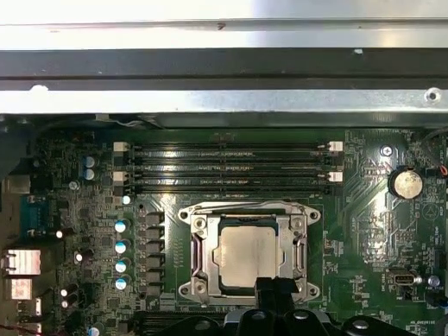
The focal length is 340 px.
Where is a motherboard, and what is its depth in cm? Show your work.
Pixel: (153, 228)
Edge pixels: (9, 246), (443, 243)
Apparent span = √((443 − 9)² + (246 − 243)²) = 434 px
Physical span ≈ 30.8 cm
Depth = focal length × physical span ÷ apparent span = 340 × 30.8 ÷ 434 = 24.1 cm
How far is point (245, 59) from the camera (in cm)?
10.0
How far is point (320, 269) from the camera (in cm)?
25.2
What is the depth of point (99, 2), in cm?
27.7
